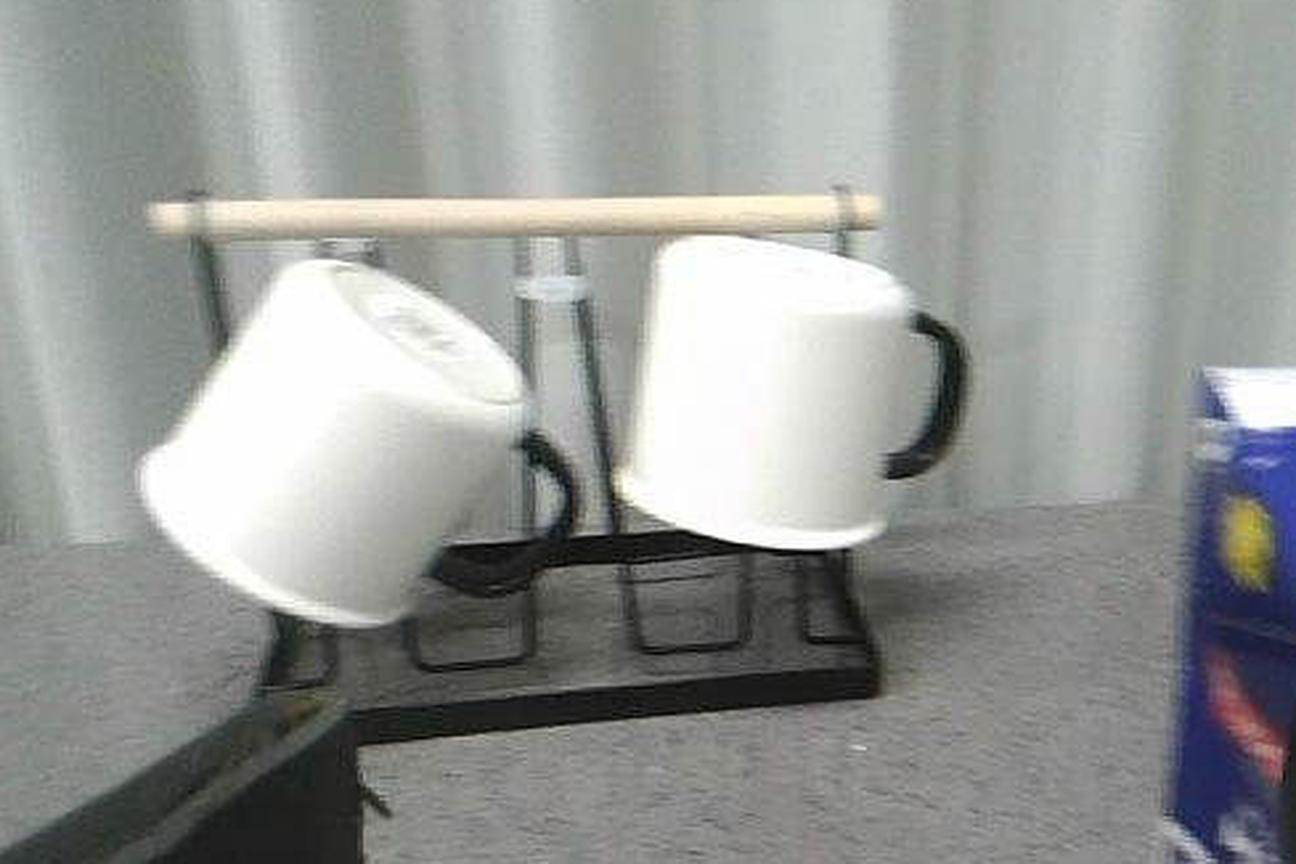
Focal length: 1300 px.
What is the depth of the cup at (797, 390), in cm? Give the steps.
Actual size ~ 9.9 cm
Opposite edges: (770, 548), (822, 253)
Apparent size = sqrt((822 - 770)**2 + (548 - 253)**2) = 300 px
Depth = focal length * actual size / apparent size = 1300 * 9.9 / 300 = 42.9 cm
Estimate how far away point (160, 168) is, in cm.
56.9
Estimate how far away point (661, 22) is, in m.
0.578
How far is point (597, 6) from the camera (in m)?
0.558
